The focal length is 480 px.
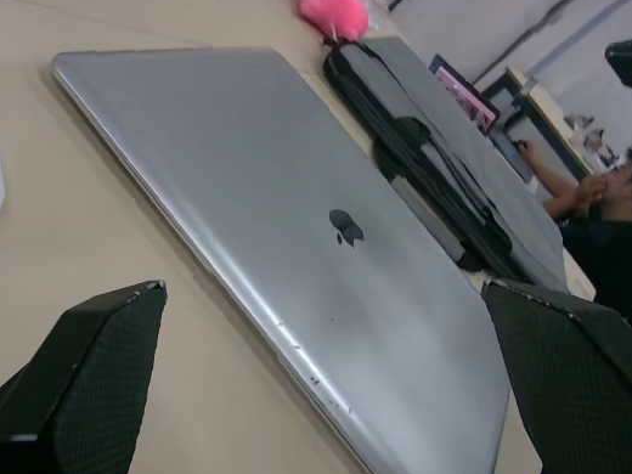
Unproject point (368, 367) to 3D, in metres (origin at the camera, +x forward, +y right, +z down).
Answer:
(0.244, 0.027, 0.067)

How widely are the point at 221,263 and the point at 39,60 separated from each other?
132mm

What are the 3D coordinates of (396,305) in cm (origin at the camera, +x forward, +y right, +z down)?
(29.1, 4.8, 4.2)

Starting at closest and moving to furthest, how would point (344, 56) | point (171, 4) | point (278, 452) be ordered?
point (278, 452) < point (171, 4) < point (344, 56)

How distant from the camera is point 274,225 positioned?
0.851 ft

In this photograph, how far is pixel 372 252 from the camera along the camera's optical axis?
307 mm

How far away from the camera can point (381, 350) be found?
258 millimetres

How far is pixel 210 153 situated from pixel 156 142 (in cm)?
3.2

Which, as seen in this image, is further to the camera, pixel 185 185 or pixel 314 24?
pixel 314 24

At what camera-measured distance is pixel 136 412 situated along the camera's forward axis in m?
0.082

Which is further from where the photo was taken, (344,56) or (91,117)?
(344,56)

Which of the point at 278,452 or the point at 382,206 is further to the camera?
the point at 382,206

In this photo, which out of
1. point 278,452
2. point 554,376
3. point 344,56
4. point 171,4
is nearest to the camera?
point 554,376

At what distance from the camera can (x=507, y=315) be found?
95 millimetres

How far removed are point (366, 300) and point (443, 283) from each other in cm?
9.0

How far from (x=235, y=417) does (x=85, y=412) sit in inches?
5.14

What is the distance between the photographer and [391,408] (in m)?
0.238

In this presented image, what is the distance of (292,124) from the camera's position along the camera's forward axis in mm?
336

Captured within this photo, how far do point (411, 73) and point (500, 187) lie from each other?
183 millimetres

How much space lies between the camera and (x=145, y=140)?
0.236 metres

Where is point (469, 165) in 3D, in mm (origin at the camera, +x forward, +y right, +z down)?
(559, 174, -80)

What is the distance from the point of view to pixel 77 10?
26.3 centimetres

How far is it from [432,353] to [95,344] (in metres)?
0.248
